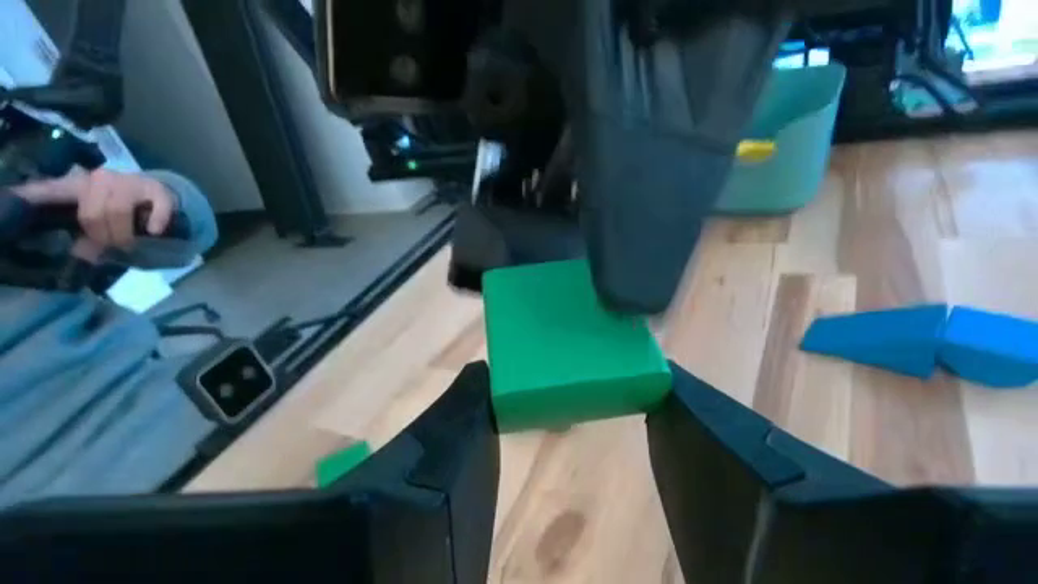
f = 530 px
Drag the blue block near column 887, row 339 horizontally toward the nearest side edge of the frame. Which of its sides is at the front, right or left?

right

Which half of the frame is the better place to drop a tool that must not touch the blue block near column 887, row 339, left or right?

left

